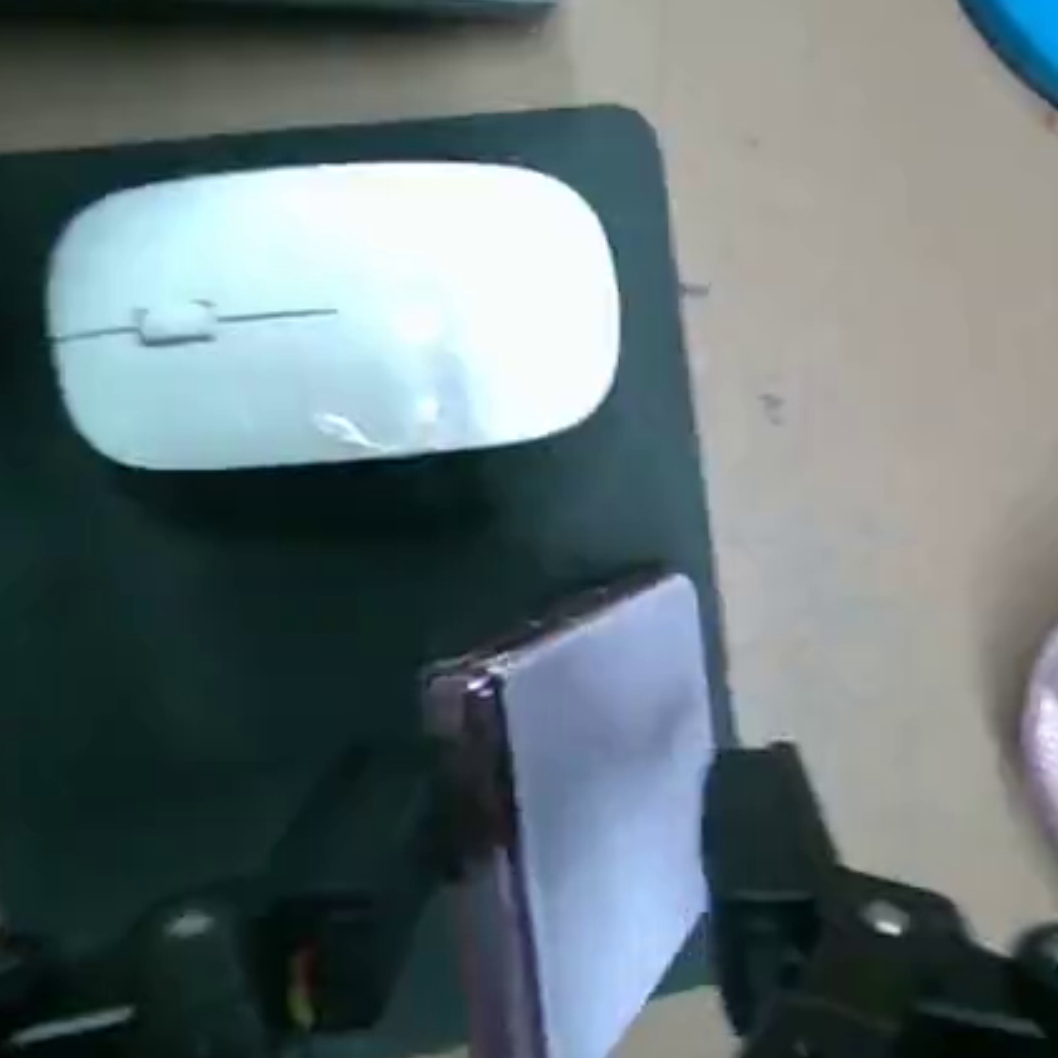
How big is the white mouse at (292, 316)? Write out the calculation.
True size ≈ 11.0 cm
Opposite edges: (51, 334), (618, 292)
Size in the image = √((618 − 51)² + (334 − 292)²) = 569 px
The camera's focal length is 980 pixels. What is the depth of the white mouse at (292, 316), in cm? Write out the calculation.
Distance = focal length × true size ÷ size in the image = 980 × 11.0 ÷ 569 = 18.9 cm
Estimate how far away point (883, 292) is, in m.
0.235
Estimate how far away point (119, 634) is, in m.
0.205
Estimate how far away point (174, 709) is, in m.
0.207
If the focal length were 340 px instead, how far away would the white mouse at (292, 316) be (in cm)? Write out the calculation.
Distance = focal length × true size ÷ size in the image = 340 × 11.0 ÷ 569 = 6.6 cm
